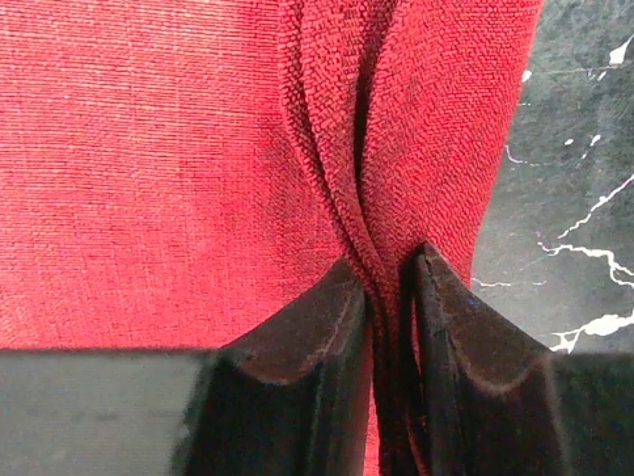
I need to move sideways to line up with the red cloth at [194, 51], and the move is 4.6 cm to the left.
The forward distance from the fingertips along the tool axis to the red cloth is 2.5 cm.
